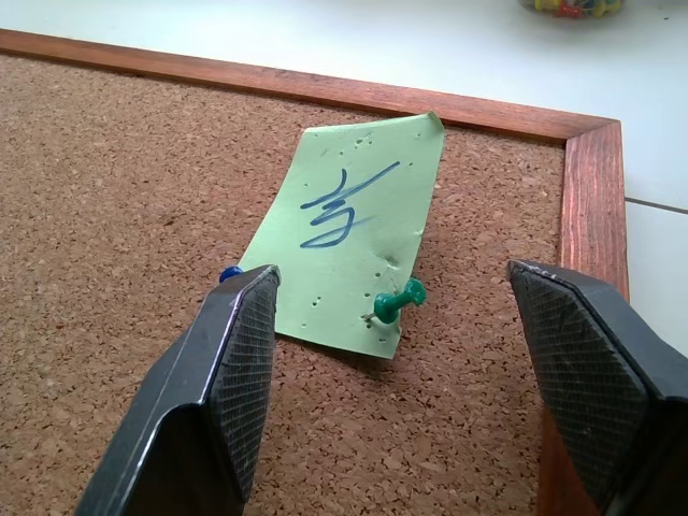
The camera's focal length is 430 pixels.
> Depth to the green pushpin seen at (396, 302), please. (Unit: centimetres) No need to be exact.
10
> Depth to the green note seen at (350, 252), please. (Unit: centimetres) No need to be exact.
12
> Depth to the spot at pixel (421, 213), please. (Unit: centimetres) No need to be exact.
12
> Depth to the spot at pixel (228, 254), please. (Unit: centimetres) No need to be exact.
13
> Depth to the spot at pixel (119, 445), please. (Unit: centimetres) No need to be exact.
5
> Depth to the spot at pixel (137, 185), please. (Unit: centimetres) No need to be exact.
15
